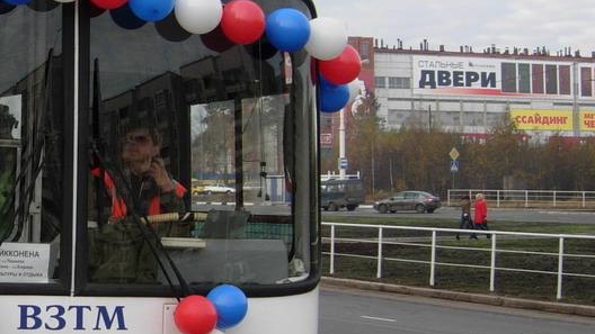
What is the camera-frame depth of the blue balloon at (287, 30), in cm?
509.0
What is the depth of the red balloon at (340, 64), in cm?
530.9
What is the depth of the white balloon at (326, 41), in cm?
518.4
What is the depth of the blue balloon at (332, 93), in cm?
539.8
